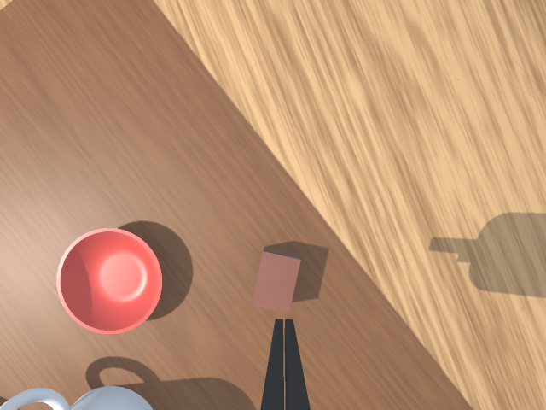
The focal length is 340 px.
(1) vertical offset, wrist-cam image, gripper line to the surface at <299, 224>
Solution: Up by 0.006 meters.
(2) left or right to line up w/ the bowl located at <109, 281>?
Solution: Left.
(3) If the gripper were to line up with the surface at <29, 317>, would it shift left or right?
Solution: Left.
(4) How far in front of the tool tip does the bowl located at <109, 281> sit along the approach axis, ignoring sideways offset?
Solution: Around 0.124 meters.
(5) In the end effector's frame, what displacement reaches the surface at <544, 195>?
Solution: Right by 0.232 meters, then up by 0.032 meters, then forward by 0.151 meters.
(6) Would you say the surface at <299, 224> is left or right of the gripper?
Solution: Right.
